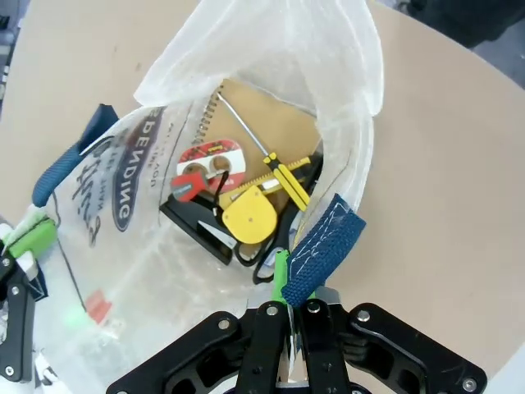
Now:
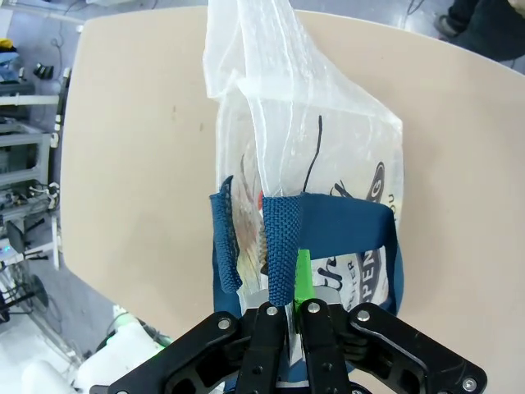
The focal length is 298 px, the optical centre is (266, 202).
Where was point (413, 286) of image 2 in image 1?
hidden
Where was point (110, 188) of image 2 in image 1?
[48, 124]
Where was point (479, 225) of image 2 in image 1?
[410, 187]
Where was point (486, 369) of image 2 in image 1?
hidden
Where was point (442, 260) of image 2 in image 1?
[370, 217]
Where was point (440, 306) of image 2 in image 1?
[365, 264]
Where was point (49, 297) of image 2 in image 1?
out of view
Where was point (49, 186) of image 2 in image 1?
out of view
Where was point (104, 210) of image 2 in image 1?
[40, 147]
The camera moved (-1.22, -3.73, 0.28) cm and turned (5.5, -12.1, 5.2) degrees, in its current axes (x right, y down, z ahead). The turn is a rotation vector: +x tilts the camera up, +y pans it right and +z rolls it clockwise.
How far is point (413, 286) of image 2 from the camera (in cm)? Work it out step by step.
Match in image 1: hidden, so can't triangulate
Depth ≈ 35.4 cm
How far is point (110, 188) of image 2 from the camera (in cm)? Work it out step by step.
Match in image 1: (48, 124)
Lens distortion: too large to triangulate
Depth ≈ 50.9 cm
